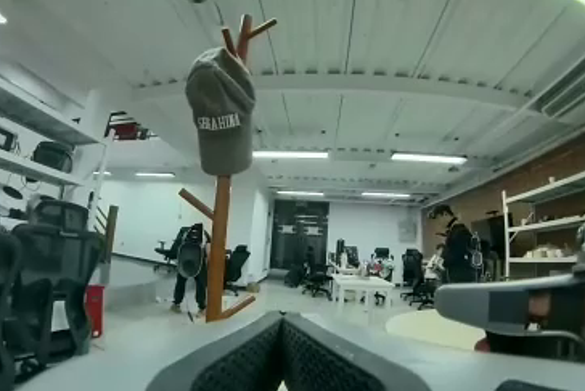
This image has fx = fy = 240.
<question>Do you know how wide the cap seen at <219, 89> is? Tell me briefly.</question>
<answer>Probably around 0.124 meters.</answer>
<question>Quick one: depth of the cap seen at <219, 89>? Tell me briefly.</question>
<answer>Its depth is about 0.434 meters.</answer>
